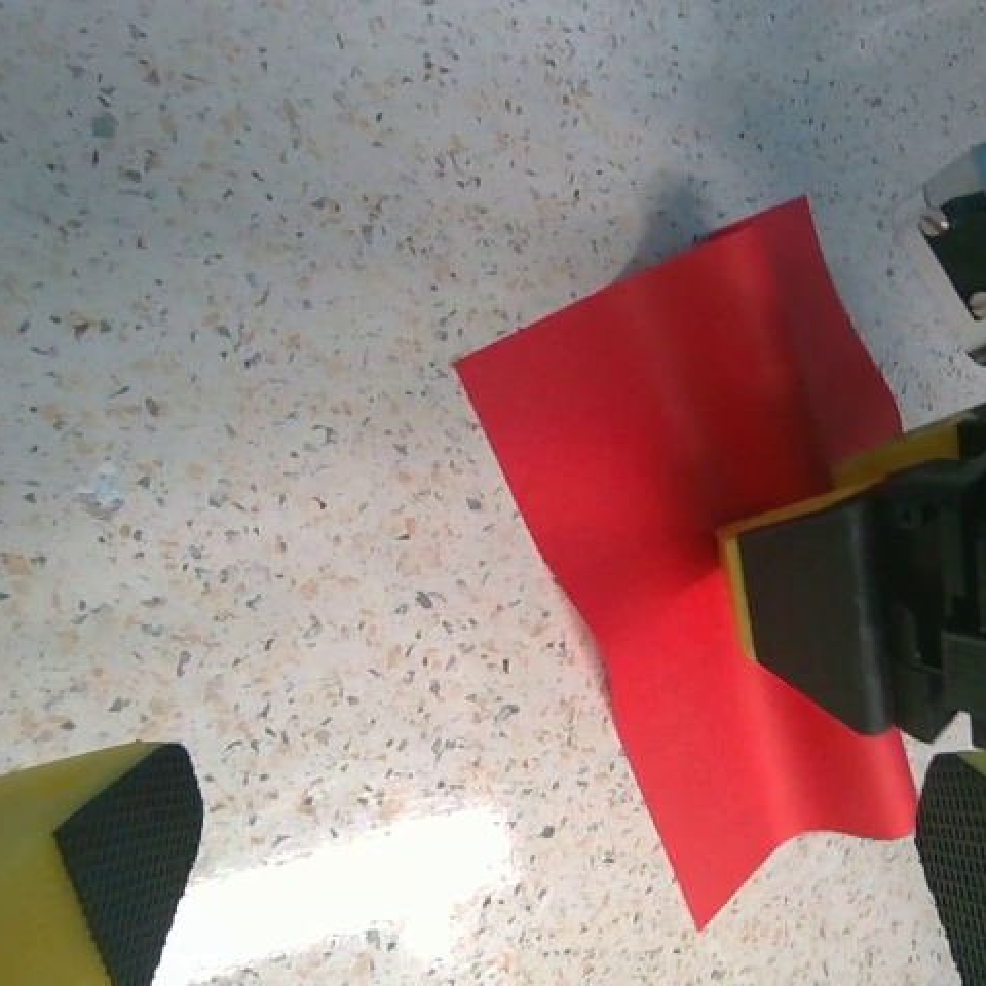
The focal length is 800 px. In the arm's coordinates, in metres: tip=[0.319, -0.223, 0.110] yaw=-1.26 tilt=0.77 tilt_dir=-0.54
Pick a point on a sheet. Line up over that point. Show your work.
Sheet: at (680, 442)
Going straight down, the gripper lands at: (291, 650)
Error right in the picture ≈ 0.112 m
Error up in the picture ≈ 0.050 m
Picture right, in the arm's axes = (cos(yaw), sin(yaw)) = (cos(-1.26), sin(-1.26)) = (0.306, -0.952)
Picture up, in the arm's axes = (-sin(yaw), cos(yaw)) = (0.952, 0.306)
Move = error right * picture right + error up * picture up = 0.112 * (0.306, -0.952) + 0.050 * (0.952, 0.306) = (0.082, -0.091) m
Goal = tip + move = (0.319, -0.223) + (0.082, -0.091) = (0.401, -0.314) m
Distance to move = sqrt(0.082^2 + (-0.091)^2) = 0.122 m
Already lined up (within 0.02 m)? 0.122 >= 0.02, so no
